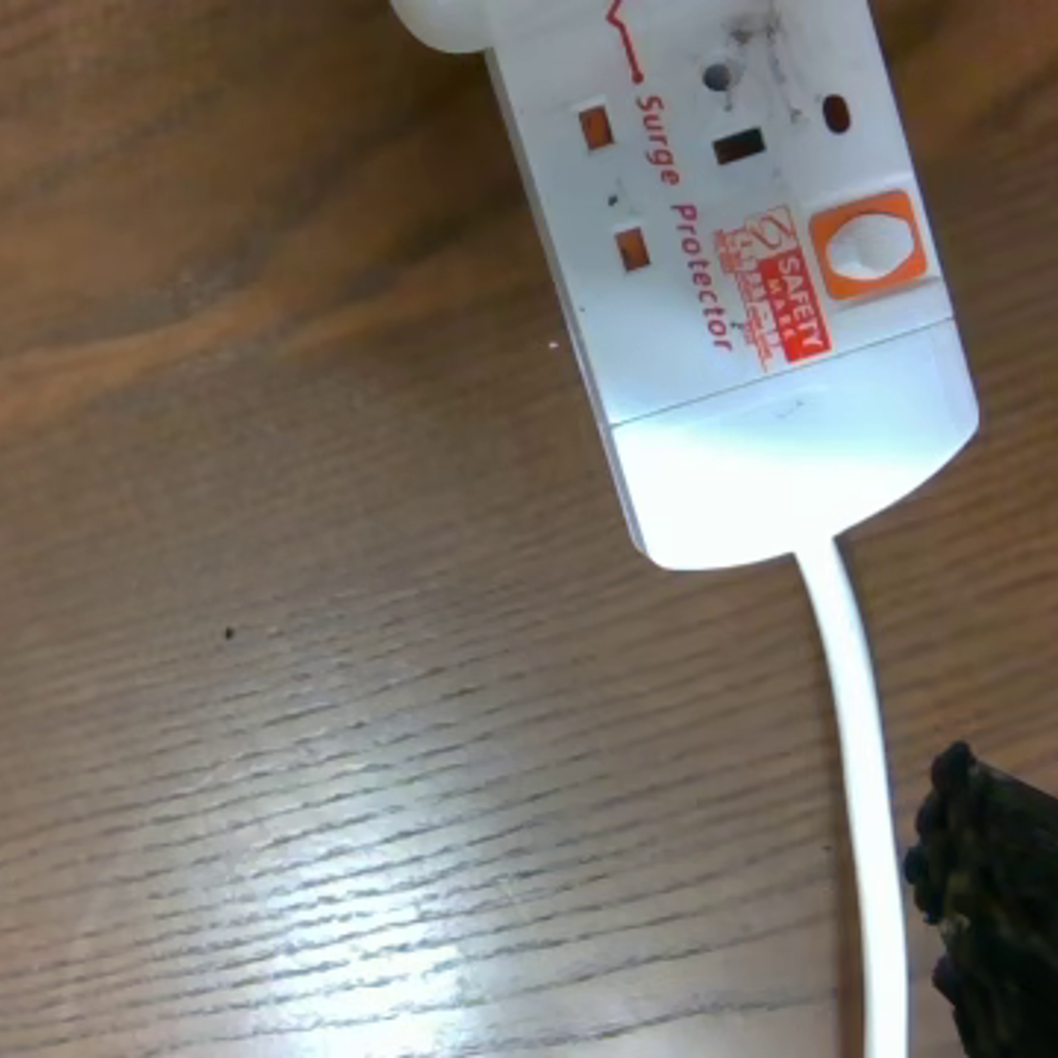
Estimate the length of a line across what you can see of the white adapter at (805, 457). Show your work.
True span ≈ 6.5 cm
Opposite edges: (634, 534), (969, 384)
Span in pixels = √((969 - 634)² + (534 - 384)²) = 367 px
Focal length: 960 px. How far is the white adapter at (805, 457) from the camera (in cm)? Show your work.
Depth = focal length × true span / span in pixels = 960 × 6.5 / 367 = 17.0 cm
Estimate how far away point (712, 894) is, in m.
0.205
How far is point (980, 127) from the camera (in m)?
0.184
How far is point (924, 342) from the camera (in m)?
0.167
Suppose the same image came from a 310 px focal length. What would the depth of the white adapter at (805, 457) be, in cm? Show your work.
Depth = focal length × true span / span in pixels = 310 × 6.5 / 367 = 5.5 cm
